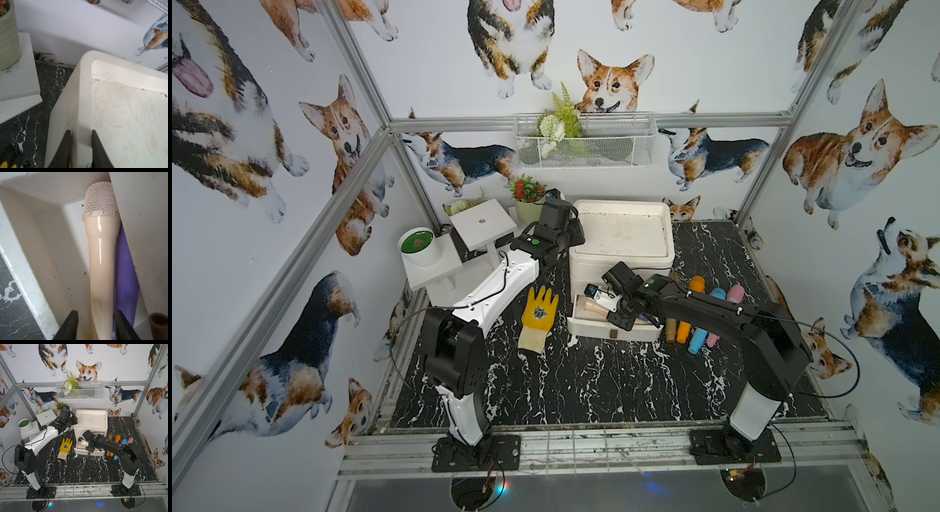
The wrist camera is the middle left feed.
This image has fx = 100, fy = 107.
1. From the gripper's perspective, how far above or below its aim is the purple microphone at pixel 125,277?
up 0.019 m
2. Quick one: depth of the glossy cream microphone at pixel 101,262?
0.105 m
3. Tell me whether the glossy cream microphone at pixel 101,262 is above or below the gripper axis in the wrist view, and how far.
up 0.039 m
